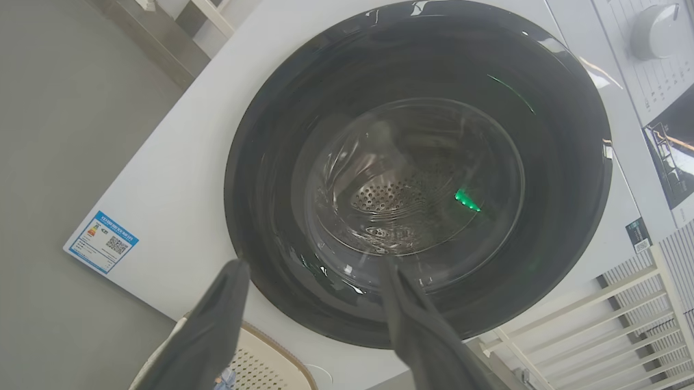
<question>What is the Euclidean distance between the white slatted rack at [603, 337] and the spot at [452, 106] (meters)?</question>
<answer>Best guess: 2.040 meters.</answer>
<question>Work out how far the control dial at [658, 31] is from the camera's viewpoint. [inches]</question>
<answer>About 14.9 inches from the camera.</answer>
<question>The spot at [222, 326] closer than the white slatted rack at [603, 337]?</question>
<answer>Yes</answer>
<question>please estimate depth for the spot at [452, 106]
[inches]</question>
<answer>16.6 inches, roughly.</answer>
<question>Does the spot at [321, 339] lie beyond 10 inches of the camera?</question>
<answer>Yes</answer>
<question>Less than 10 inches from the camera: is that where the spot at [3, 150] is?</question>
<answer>No</answer>
